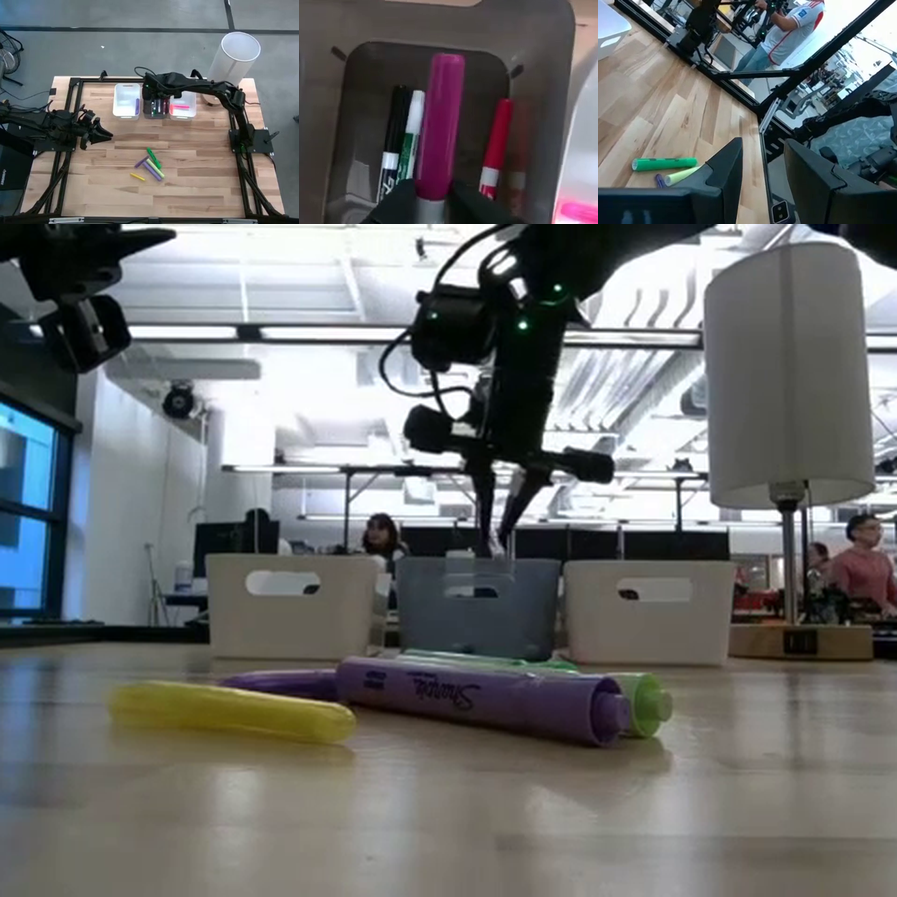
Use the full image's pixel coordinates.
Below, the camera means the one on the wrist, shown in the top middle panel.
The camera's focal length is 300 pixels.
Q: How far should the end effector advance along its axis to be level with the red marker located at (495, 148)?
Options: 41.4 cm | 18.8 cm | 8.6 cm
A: 8.6 cm
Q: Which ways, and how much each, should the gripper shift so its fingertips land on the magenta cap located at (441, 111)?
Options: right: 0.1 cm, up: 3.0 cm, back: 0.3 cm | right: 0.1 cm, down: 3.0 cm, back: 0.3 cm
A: right: 0.1 cm, up: 3.0 cm, back: 0.3 cm
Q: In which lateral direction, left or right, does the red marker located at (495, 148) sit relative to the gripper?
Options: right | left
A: right
